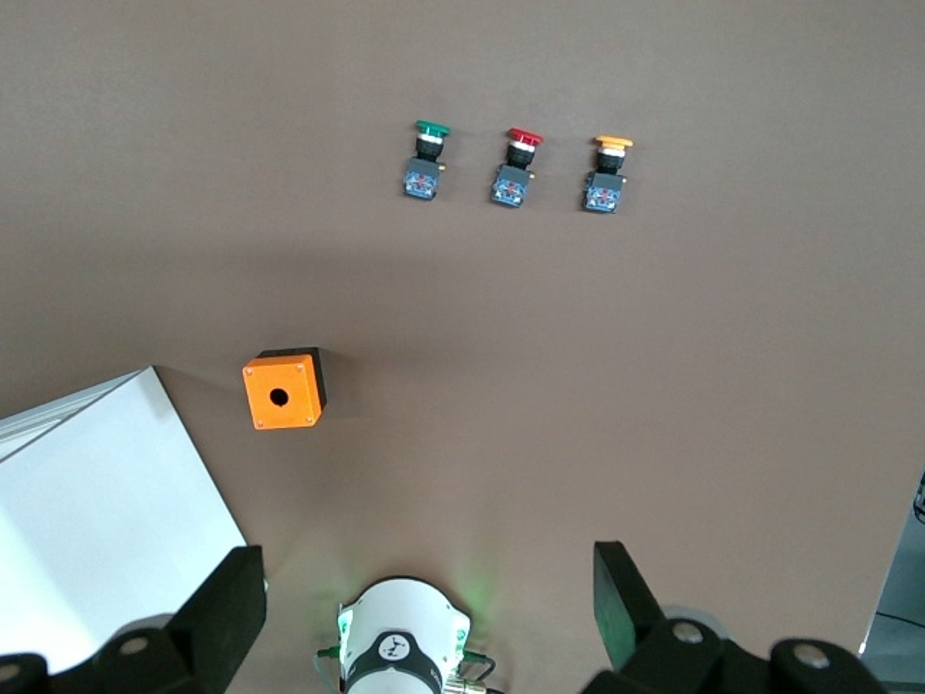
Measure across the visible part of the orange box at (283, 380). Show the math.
Physical size ≈ 9.1 cm
Edges: (281, 350), (288, 427)
Size in pixels = √((288 − 281)² + (427 − 350)²) = 77 px
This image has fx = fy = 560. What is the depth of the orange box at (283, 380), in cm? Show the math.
Depth = focal length × physical size ÷ size in pixels = 560 × 9.1 ÷ 77 = 66.2 cm
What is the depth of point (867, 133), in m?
0.603
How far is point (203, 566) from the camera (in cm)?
66.1
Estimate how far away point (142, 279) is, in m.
0.661
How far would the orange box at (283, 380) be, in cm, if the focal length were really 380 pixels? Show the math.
Depth = focal length × physical size ÷ size in pixels = 380 × 9.1 ÷ 77 = 44.9 cm
